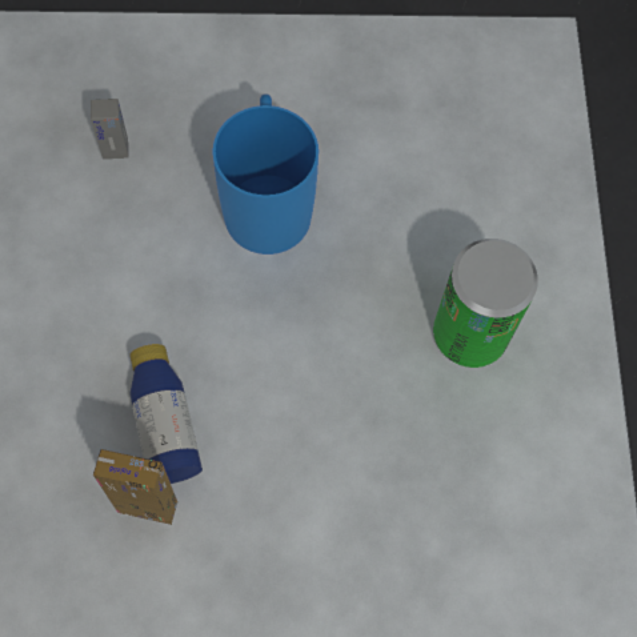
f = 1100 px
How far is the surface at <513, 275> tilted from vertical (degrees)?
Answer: 90°
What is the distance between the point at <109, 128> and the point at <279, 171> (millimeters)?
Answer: 151 mm
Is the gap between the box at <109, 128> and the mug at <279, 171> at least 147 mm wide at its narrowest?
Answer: no
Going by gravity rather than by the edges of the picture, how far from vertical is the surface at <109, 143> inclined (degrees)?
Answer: 0°
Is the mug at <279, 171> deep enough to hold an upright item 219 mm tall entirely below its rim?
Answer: no
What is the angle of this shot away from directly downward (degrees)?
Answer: 22°
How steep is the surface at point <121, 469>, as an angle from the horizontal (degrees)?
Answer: 0°
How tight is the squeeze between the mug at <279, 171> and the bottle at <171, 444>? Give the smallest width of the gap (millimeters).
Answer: 117 mm
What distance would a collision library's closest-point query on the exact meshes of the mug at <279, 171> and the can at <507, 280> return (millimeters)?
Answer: 133 mm
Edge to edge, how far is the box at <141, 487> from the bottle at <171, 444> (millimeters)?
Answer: 6 mm
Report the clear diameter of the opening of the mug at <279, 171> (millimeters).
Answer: 80 mm
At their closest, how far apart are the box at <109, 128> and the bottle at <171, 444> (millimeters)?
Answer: 196 mm
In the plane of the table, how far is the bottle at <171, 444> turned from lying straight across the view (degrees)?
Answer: 75°
